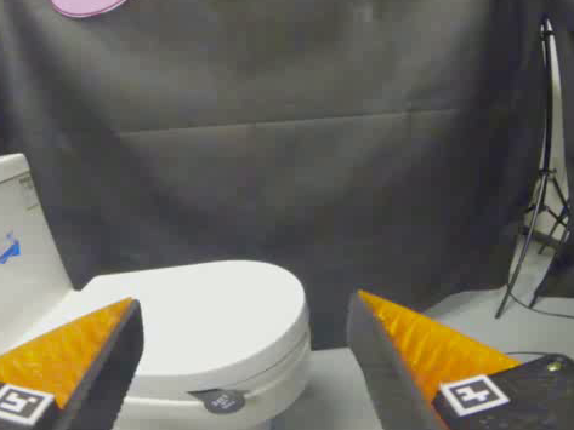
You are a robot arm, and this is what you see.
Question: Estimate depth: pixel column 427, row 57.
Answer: 77.6 cm

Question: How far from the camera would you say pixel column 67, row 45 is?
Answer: 76.0 cm

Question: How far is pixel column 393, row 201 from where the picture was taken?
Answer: 89.7 cm

